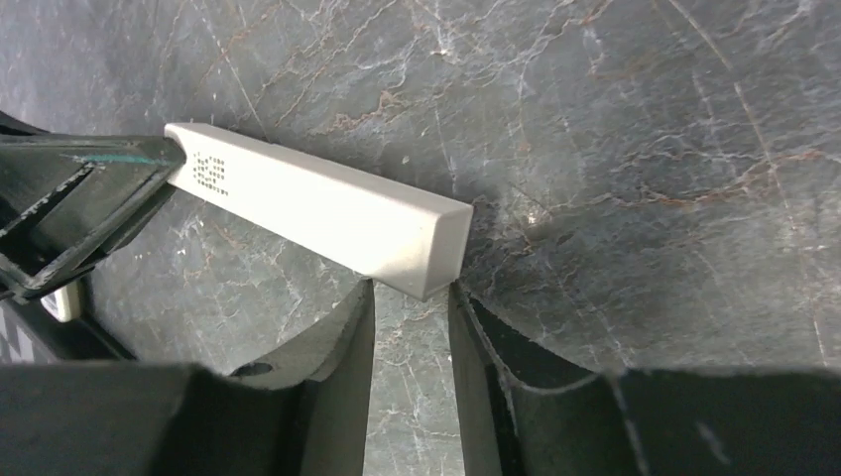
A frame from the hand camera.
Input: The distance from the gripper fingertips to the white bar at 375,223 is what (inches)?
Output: ~1.2in.
